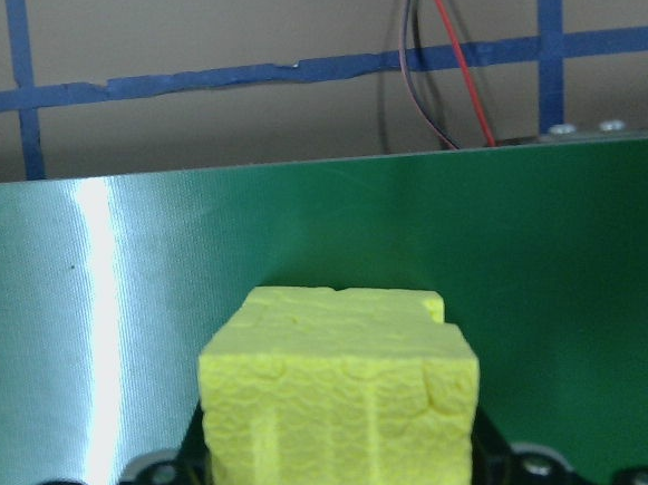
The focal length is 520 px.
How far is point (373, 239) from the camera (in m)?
0.17
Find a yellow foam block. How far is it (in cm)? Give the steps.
Location: (337, 393)
Endpoints: (201, 390), (476, 390)
Span in pixels = 476 - 201 = 275 px
Real span ≈ 6.1 cm
Depth = focal length * real span / span in pixels = 520 * 6.1 / 275 = 11.5 cm
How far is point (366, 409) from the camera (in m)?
0.12
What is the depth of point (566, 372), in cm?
16.3
